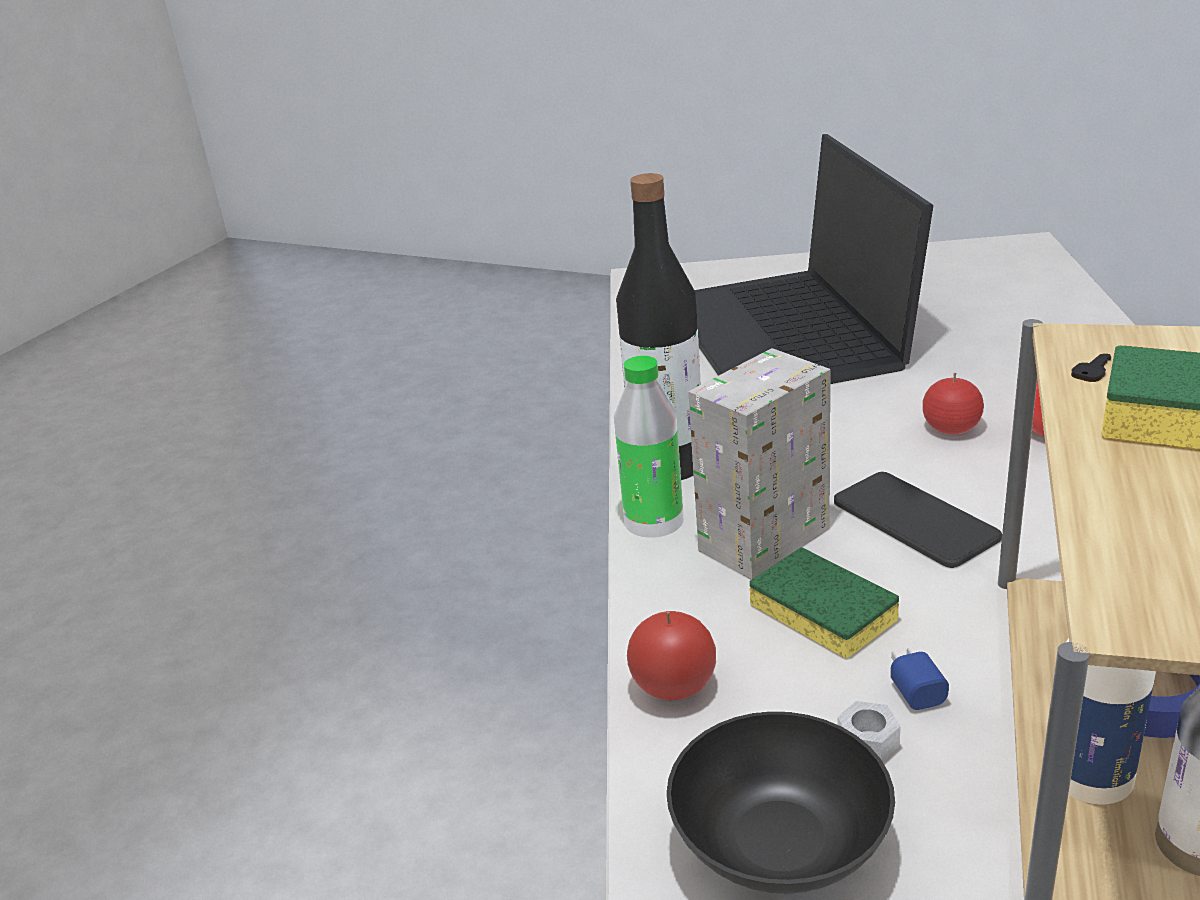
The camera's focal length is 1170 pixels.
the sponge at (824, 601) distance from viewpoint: 0.95 metres
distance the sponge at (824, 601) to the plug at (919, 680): 0.11 metres
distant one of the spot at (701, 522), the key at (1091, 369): the spot at (701, 522)
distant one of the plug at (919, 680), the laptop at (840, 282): the laptop
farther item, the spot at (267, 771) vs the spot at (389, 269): the spot at (389, 269)
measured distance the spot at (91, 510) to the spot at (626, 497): 2.44 metres
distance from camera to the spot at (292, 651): 2.51 metres
